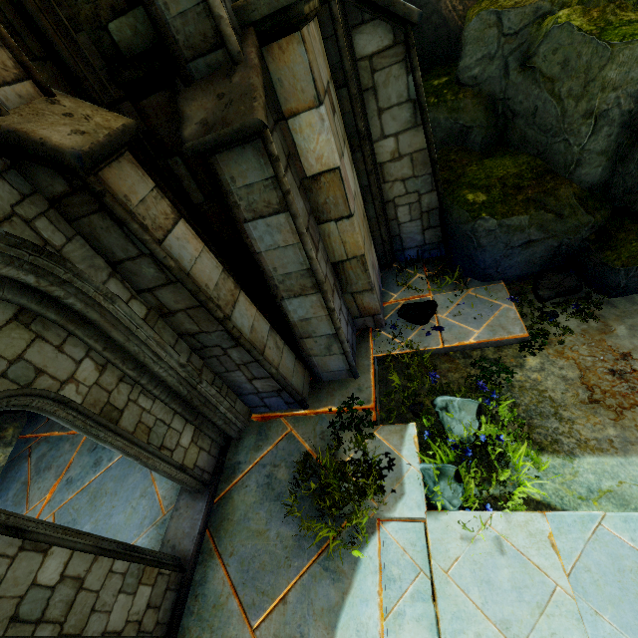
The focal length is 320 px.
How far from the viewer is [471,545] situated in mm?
3158

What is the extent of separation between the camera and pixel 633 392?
3791mm

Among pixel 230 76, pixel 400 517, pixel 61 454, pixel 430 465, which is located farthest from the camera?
pixel 61 454

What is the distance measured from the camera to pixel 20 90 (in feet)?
7.80

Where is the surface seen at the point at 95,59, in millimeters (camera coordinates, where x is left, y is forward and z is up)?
(2120, 3021, 2460)

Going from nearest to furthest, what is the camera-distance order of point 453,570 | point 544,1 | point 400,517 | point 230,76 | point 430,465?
1. point 230,76
2. point 453,570
3. point 400,517
4. point 430,465
5. point 544,1

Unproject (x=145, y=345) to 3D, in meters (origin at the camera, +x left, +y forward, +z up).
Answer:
(1.88, 3.44, -0.28)

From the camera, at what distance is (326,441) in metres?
4.39

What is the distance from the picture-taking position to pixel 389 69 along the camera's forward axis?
14.1 feet

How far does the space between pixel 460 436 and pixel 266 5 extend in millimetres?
4742

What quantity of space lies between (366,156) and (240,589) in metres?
5.94

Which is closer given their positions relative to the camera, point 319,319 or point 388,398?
point 319,319

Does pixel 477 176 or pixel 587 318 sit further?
pixel 477 176

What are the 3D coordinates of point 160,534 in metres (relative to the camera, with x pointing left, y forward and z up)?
(2.11, 4.25, -2.88)

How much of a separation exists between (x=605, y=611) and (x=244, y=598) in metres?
3.34

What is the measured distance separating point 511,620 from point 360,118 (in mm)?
5896

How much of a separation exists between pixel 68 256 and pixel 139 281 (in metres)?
0.61

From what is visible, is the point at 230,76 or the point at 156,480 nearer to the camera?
the point at 230,76

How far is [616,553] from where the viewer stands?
9.30 ft

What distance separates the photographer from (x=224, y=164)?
310cm

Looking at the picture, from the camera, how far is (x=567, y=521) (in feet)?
10.1

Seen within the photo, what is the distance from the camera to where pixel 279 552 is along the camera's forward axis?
144 inches

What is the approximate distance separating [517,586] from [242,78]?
16.7 feet
